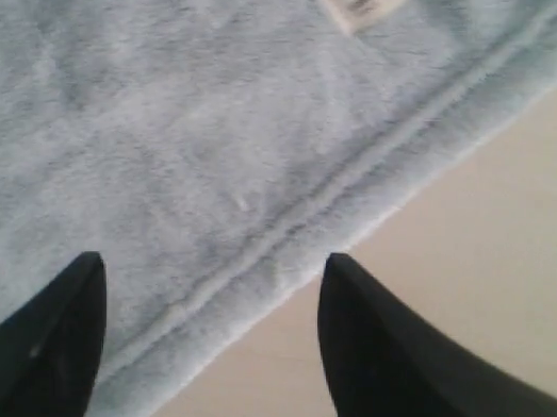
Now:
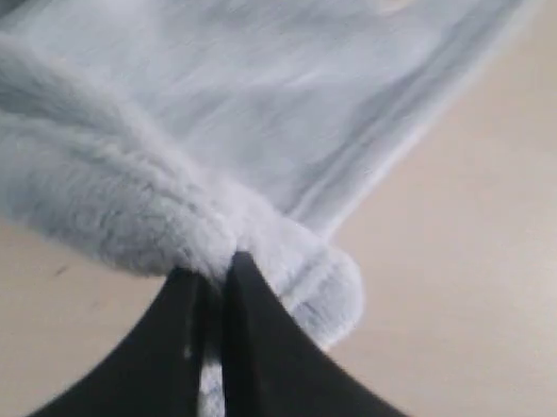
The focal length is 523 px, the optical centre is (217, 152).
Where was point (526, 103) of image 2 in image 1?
out of view
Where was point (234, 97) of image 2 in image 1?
[327, 78]
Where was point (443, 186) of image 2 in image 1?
out of view
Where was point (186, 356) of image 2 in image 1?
on the gripper
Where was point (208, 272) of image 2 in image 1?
moved
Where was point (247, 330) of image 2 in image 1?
on the gripper
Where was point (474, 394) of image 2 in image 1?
out of view
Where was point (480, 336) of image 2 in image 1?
out of view
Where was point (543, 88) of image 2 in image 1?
out of view
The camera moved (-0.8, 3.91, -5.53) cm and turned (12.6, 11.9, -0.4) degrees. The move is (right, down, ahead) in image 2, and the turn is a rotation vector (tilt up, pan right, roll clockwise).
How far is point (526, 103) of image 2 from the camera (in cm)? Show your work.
In image 1: out of view, so can't triangulate
Depth by eye ≈ 26.7 cm
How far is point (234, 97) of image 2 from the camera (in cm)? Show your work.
In image 1: (327, 78)
Lens distortion: small
Without the rotation = (327, 78) rotated by (-12.6, -11.9, 0.4) degrees = (216, 195)
Shift in y = 195 - 97 = 98 px
Pixels from centre = 195 - 152 = 43 px
Depth = (focal length × move down - pixels from centre × move ahead) / shift = (523 × 3.91 - 43 × (-5.53)) / 98 = (2044.93 - (-237.79)) / 98 = 2282.72 / 98 = 23.3 cm
